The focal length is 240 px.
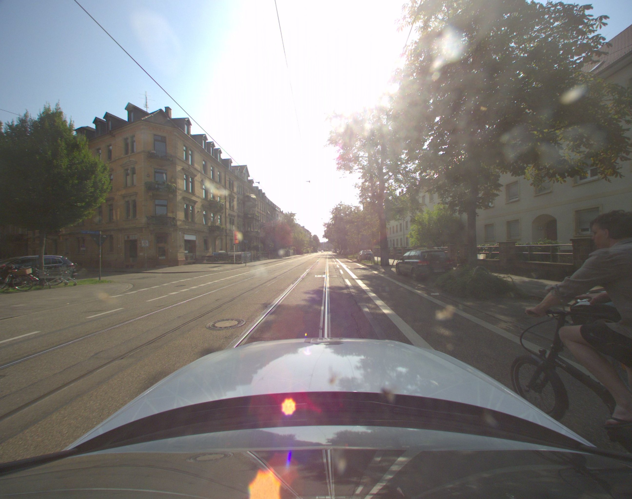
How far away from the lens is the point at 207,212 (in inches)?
1353

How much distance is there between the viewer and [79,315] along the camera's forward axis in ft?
21.4

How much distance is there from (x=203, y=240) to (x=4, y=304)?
26.1 meters

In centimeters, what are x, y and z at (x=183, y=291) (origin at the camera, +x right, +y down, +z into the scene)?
(-600, 188, 1040)

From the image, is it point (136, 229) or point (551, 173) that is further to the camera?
point (136, 229)

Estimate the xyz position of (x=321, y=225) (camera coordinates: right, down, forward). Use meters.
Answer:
(0.43, -5.99, 62.74)

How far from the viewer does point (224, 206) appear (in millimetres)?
39998

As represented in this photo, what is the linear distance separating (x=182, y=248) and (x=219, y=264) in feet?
15.3

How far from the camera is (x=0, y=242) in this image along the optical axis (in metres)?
39.9

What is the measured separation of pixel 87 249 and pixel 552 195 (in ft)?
152

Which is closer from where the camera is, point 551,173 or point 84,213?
point 551,173

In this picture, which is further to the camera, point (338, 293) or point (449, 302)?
point (338, 293)

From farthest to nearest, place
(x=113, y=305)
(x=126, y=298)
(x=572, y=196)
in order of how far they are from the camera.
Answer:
(x=572, y=196) > (x=126, y=298) > (x=113, y=305)

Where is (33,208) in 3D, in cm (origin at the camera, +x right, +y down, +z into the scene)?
(-1305, -176, 1075)

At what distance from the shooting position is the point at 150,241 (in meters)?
25.4

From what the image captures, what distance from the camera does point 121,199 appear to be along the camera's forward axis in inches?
1042

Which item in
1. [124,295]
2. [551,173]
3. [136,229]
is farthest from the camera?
[136,229]

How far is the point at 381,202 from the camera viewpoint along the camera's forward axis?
19.1 meters

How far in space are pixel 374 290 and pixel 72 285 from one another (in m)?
15.0

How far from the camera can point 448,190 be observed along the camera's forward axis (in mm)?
8205

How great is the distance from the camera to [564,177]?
6.45 metres

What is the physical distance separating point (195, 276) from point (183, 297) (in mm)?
9392

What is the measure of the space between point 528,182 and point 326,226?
5464 centimetres
